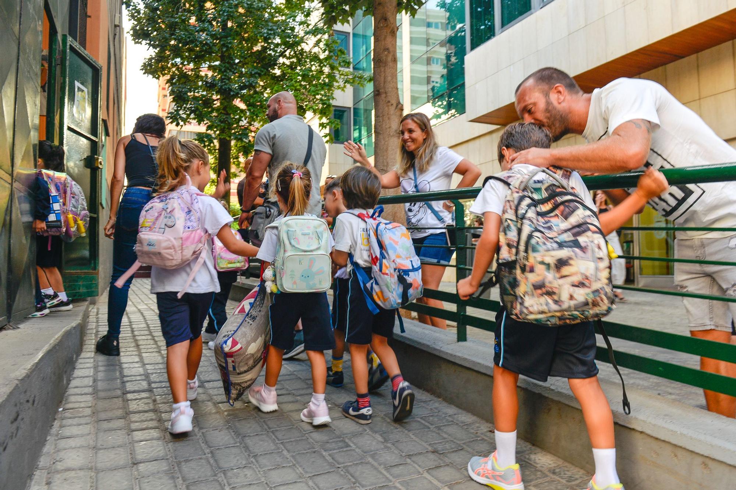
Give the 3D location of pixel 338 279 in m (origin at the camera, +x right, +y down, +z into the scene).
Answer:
(-0.23, 0.27, 4.21)

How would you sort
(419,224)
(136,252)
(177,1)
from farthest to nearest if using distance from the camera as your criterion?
(177,1), (419,224), (136,252)

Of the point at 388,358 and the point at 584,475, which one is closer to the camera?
the point at 584,475

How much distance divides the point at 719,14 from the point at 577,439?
364 inches

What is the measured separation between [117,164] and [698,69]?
10.8 meters

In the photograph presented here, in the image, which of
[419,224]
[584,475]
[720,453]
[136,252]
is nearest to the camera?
[720,453]

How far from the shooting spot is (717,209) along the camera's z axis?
2.63 m

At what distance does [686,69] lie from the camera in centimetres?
1095

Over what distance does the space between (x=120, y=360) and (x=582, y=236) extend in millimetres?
4314

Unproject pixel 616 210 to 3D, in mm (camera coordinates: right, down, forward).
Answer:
(1158, -161, 2539)

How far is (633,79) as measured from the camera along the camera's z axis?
2.72m

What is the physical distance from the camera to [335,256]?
3.71 meters

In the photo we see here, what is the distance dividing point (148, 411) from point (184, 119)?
1444 cm

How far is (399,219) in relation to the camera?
6.59 metres

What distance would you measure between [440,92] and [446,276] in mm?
6540

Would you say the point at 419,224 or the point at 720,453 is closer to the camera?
the point at 720,453

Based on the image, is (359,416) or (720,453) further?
(359,416)

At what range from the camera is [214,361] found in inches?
199

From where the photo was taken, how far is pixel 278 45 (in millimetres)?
17641

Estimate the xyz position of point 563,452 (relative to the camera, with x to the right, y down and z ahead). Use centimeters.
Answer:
(105, 111, 292)

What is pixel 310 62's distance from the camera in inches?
711

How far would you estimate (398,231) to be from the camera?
3572mm

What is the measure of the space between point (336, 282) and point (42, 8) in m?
3.55
